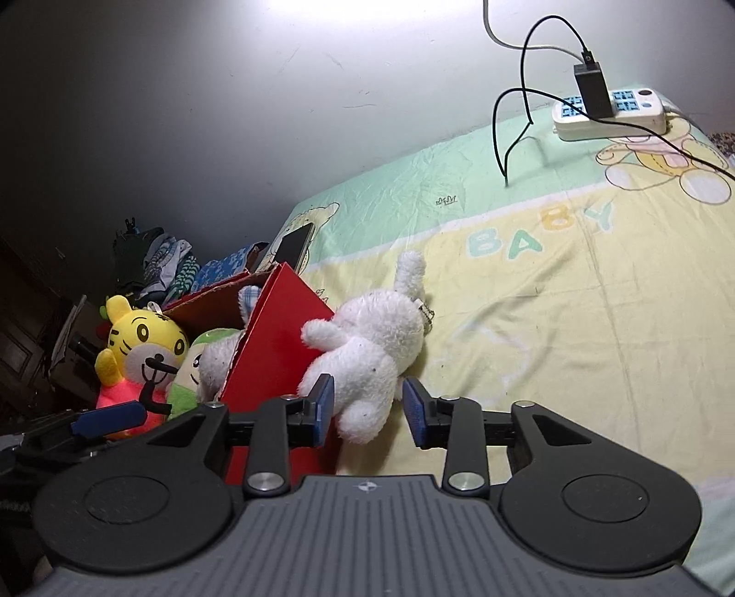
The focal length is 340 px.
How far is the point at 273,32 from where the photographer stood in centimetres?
44.8

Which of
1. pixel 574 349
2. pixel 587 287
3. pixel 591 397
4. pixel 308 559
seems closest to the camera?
pixel 308 559

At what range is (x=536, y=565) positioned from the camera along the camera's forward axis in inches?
1.32

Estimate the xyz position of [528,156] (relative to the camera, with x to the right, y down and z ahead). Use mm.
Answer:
(215, -191, 399)

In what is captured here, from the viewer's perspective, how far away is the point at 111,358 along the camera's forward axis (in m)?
0.295

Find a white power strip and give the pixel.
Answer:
(643,121)

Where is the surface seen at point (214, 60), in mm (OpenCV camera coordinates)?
(-299, -462, 497)

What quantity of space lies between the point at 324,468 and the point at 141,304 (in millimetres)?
722

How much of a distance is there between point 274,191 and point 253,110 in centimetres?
20.3

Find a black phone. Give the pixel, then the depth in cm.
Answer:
(294, 246), 57.3 cm

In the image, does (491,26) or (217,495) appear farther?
(491,26)

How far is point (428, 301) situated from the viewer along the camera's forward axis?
1.105ft

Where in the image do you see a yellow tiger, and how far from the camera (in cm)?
[138, 340], 32.5 cm

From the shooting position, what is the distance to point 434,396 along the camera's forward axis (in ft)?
0.872

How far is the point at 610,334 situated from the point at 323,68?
1.896ft

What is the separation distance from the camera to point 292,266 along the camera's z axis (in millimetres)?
527

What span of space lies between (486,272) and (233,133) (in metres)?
0.605

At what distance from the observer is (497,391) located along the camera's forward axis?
23.8cm

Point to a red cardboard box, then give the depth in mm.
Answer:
(276, 340), 245 mm

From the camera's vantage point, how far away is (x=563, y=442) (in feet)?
0.230

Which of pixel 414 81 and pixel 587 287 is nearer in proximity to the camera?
pixel 587 287

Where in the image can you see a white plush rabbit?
[368,354]
